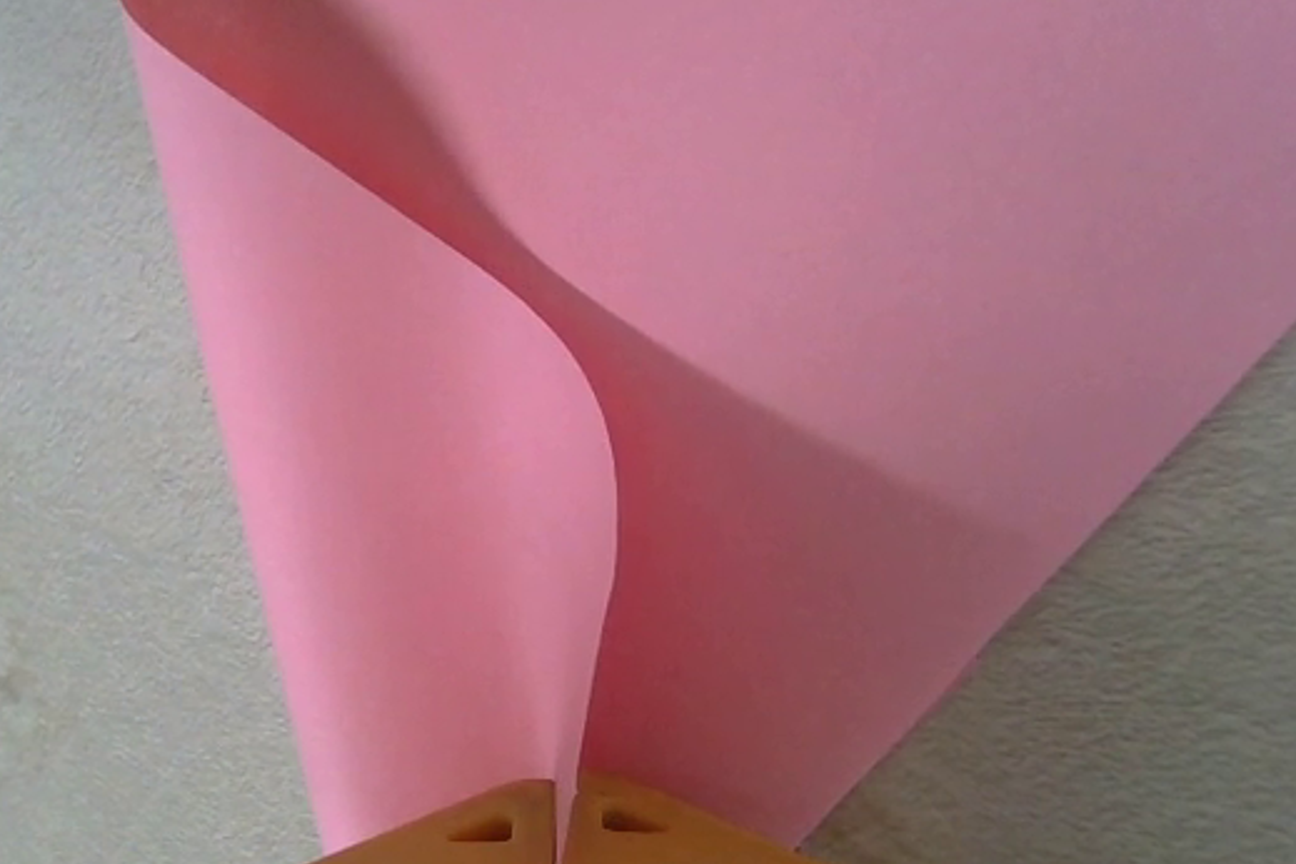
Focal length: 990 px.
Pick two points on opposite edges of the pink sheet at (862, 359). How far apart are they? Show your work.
Real size ≈ 9.5 cm
Edges: (206, 359), (1254, 359)
Size in pixels = 1254 - 206 = 1048 px
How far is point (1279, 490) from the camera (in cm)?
6.7
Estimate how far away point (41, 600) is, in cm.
13.1
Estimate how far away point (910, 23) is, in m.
0.070
